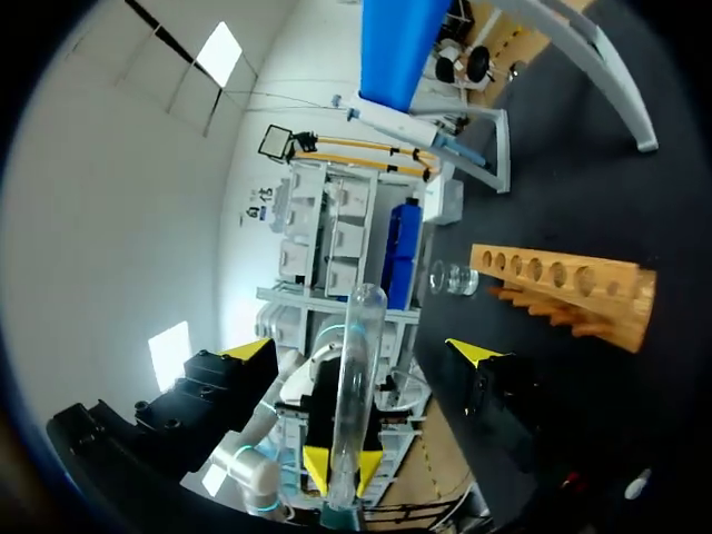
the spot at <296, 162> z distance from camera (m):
1.79
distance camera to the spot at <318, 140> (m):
1.89
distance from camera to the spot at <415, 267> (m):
1.84
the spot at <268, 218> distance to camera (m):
2.38
